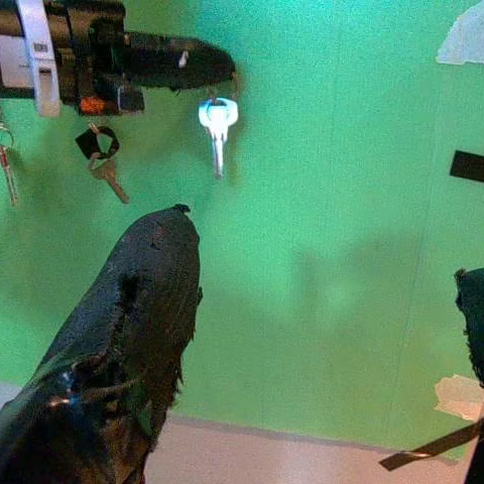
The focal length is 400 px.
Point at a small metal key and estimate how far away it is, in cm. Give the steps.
Position in the image: (218, 113)
Edge pixels: (218, 98), (218, 177)
Size in the image = 177 - 98 = 79 px
Actual size ≈ 5.7 cm
Distance = focal length × actual size / size in the image = 400 × 5.7 / 79 = 28.9 cm
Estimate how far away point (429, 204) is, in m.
0.288
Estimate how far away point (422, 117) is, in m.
0.268
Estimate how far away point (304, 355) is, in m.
0.353
